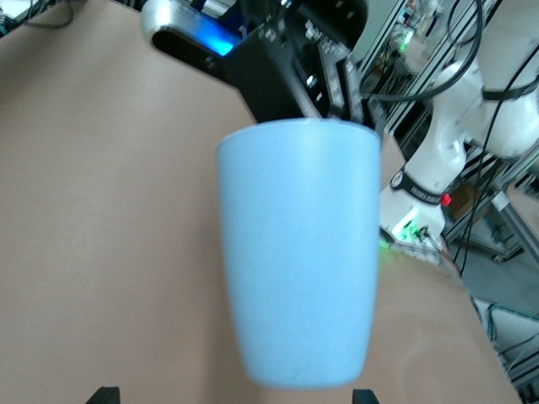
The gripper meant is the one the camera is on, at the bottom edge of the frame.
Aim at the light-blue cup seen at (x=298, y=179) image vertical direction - up
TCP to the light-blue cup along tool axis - 1.3 centimeters
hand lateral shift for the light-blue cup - right by 2.6 centimeters
